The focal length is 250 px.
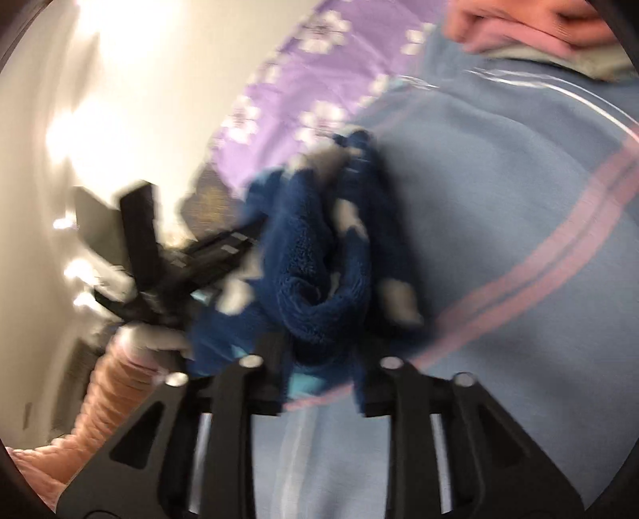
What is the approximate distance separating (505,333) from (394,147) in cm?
23.8

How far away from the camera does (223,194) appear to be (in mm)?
1266

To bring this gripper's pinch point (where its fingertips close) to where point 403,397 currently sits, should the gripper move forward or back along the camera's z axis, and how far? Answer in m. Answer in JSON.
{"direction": "back", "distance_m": 0.069}

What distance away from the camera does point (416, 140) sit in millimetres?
229

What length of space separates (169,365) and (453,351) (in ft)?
0.768

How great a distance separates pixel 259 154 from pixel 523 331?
117.7 centimetres

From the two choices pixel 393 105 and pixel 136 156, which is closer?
pixel 393 105

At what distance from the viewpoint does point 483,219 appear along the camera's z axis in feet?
0.412

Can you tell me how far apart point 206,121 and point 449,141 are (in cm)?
137.2

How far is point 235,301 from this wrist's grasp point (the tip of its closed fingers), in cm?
5.7

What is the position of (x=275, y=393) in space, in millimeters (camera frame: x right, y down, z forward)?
(-14, 45, 68)

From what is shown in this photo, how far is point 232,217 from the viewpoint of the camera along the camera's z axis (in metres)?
1.283

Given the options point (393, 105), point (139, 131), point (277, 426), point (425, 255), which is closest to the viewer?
point (425, 255)

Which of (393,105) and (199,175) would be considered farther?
(199,175)

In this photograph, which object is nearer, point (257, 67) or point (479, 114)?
point (479, 114)

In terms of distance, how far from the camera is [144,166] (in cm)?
133.0

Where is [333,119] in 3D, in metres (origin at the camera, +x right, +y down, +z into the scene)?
(0.056, -0.533, 0.878)

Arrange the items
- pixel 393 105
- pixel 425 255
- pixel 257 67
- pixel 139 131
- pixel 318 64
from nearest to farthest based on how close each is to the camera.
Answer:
pixel 425 255, pixel 393 105, pixel 318 64, pixel 257 67, pixel 139 131

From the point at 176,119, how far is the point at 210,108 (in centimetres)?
25.6

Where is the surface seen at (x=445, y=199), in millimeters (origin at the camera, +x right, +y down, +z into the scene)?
(94, -40, 162)

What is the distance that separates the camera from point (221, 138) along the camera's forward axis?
3.755 feet

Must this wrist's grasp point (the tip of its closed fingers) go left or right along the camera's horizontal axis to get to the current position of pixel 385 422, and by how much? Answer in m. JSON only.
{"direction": "right", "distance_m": 0.038}

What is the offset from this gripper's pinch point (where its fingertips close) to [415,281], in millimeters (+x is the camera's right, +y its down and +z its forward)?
(62, -17, 24)

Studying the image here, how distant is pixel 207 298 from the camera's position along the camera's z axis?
6.54 inches

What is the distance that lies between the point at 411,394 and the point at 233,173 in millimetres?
1307

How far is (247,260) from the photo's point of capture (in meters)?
0.184

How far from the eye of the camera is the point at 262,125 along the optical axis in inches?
39.68
